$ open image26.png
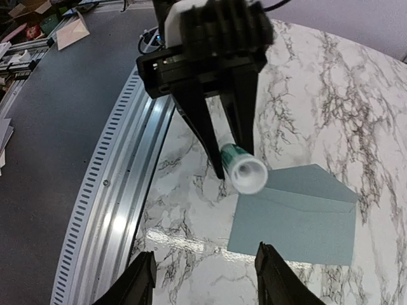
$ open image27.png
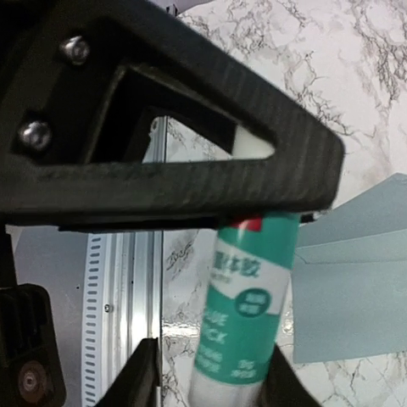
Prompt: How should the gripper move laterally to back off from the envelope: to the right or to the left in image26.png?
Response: left

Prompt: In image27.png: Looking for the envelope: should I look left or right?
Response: right

